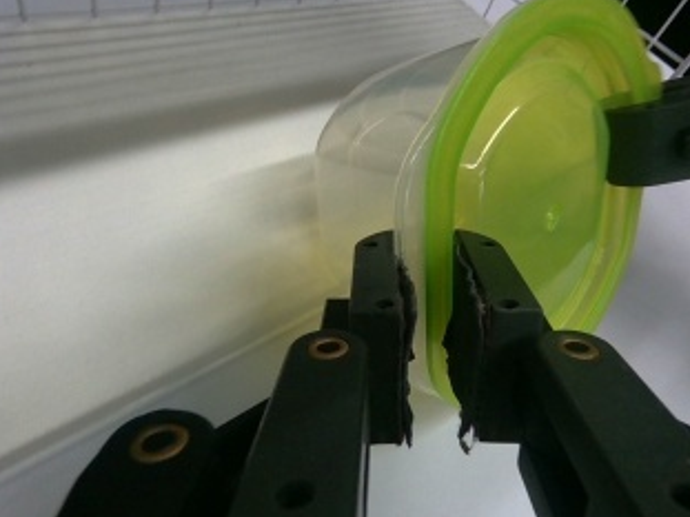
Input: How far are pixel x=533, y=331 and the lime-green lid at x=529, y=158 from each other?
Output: About 6.4 centimeters, straight-line.
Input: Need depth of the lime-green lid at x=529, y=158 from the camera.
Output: About 12.3 centimeters.
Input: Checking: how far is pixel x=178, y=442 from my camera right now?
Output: It's 6.2 centimeters away.
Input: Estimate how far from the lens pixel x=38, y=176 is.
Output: Around 15.5 centimeters.
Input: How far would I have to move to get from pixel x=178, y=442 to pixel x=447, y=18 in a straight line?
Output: Around 30.7 centimeters, point to point.
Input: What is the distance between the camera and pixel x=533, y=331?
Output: That's 7.5 centimeters.
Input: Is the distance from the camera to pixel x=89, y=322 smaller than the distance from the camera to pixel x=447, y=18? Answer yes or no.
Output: Yes.
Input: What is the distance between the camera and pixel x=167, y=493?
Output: That's 5.4 centimeters.
